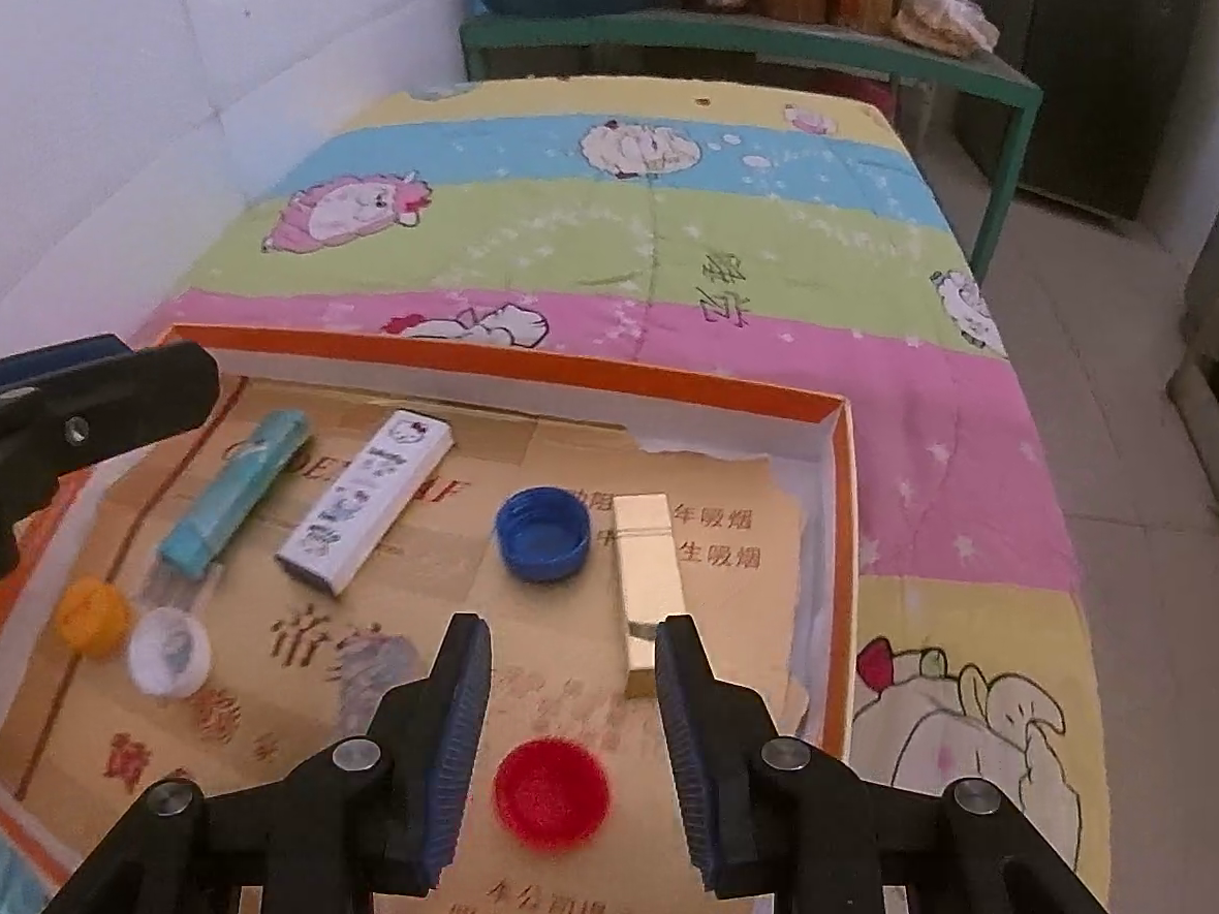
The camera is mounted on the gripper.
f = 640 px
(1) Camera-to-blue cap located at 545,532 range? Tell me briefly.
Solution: It's 205 mm away.
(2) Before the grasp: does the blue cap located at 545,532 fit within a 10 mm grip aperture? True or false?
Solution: False
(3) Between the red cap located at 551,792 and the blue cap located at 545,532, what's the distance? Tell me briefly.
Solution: About 84 mm.
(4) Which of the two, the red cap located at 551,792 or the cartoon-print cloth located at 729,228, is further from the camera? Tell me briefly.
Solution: Farther: the cartoon-print cloth
